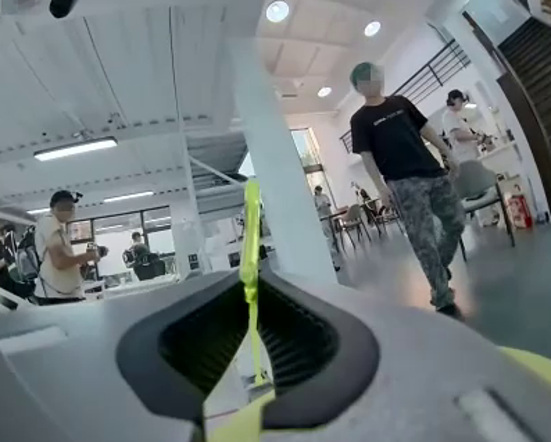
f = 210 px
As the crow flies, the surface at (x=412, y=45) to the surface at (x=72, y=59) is 750.4 cm.
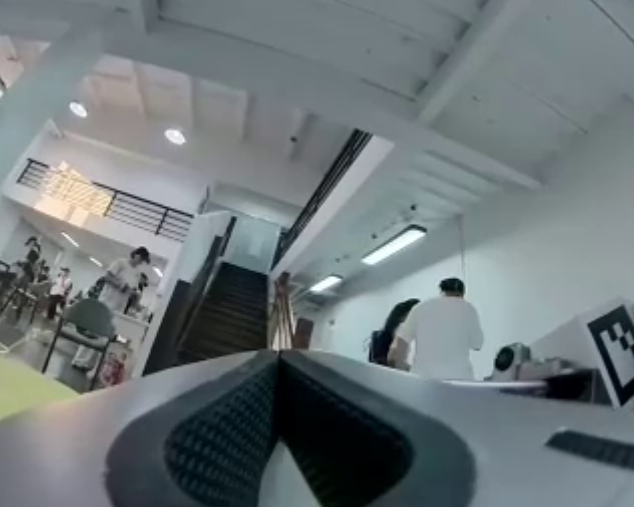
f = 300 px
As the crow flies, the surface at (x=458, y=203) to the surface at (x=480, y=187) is 33.0 cm.
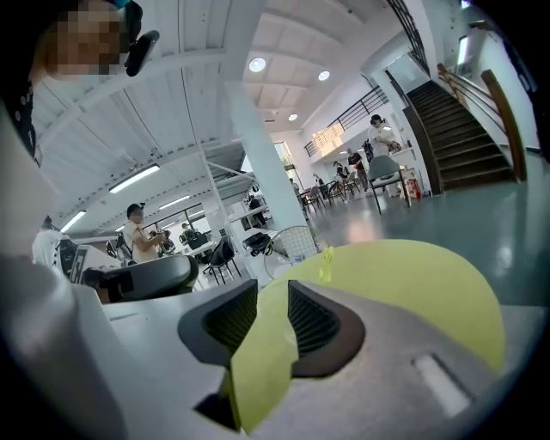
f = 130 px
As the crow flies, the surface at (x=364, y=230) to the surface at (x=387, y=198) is 124.9 cm.
